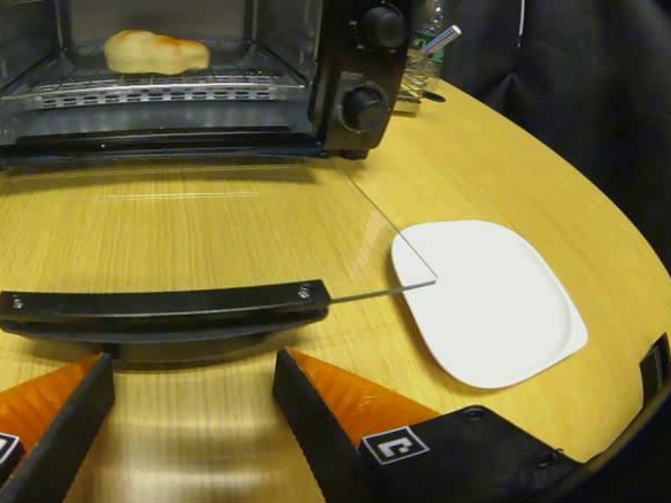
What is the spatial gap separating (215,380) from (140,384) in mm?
33

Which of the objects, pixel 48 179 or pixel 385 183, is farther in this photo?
pixel 385 183

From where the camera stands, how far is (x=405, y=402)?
11.7cm

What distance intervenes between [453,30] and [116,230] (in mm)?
414

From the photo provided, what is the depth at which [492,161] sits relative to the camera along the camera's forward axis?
0.390 m

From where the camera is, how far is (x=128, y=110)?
0.757 feet

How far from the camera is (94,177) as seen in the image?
0.222m

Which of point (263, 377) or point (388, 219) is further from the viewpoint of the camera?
point (388, 219)

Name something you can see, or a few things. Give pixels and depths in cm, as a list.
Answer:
- white plate (486, 300): 21.5 cm

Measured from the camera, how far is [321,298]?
6.00 inches

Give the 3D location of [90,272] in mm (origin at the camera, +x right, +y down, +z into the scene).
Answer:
(-128, 17, 164)

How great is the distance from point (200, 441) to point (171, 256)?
116 mm

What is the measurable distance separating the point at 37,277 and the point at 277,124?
21.6cm

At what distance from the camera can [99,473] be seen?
0.322 feet

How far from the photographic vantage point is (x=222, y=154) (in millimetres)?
244

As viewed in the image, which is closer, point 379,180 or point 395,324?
point 395,324

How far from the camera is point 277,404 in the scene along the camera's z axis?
0.484ft

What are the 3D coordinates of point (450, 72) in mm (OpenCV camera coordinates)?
(352, -501, 847)
